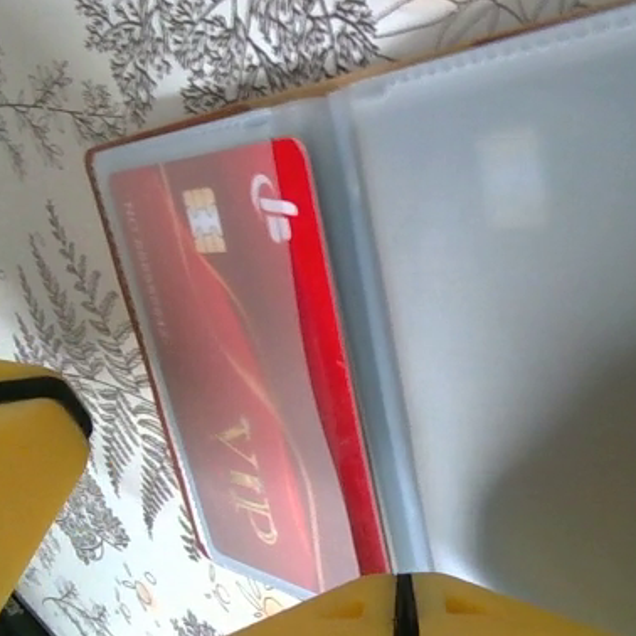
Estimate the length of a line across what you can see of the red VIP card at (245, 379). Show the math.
Physical span ≈ 8.2 cm
Edges: (202, 156), (285, 580)
Span in pixels = √((285 - 202)² + (580 - 156)²) = 432 px
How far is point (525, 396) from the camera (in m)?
0.085
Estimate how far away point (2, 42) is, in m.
0.160
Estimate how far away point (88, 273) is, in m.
0.171
